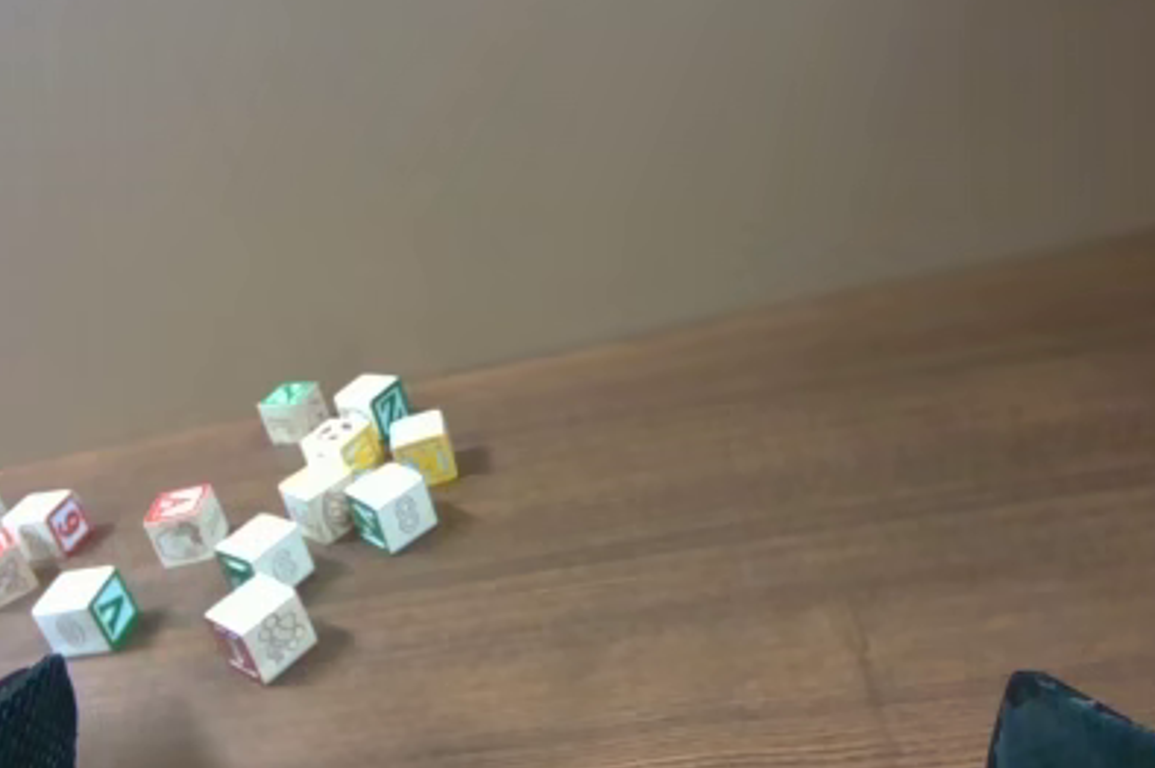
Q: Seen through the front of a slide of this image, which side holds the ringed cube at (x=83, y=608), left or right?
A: Left
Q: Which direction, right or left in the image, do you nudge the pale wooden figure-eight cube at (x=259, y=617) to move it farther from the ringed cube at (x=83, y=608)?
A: Right
